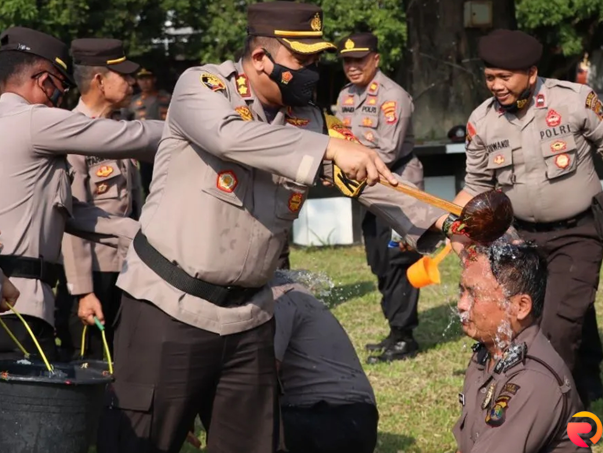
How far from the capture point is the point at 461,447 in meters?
3.99

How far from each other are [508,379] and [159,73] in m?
16.8

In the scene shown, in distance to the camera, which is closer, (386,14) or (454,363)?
(454,363)

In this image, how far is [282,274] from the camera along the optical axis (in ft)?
18.4

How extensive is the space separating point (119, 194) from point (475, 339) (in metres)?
3.24

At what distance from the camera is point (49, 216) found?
16.5 feet

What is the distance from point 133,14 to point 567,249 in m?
12.7

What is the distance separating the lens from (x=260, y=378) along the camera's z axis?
14.5 ft

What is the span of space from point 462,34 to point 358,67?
20.1 feet

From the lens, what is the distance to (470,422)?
3895 mm

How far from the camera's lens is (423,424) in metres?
6.59

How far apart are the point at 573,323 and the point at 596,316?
177 centimetres

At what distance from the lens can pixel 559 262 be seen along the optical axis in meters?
6.49

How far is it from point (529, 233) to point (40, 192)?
2956 mm

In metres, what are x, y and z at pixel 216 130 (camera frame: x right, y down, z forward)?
(-0.28, -0.32, 3.82)

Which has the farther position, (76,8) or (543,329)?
(76,8)

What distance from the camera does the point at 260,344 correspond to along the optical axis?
4.40m

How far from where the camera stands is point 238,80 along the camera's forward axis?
423 centimetres

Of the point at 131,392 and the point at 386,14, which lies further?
the point at 386,14

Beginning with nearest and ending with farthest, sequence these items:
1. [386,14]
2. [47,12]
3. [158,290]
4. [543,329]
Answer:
1. [158,290]
2. [543,329]
3. [47,12]
4. [386,14]

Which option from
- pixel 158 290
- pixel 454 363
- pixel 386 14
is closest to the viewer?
pixel 158 290

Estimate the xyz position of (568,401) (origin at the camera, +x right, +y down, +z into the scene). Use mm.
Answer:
(869, 569, 3695)

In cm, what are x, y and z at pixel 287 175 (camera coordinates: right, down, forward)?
(-4, -17, 373)
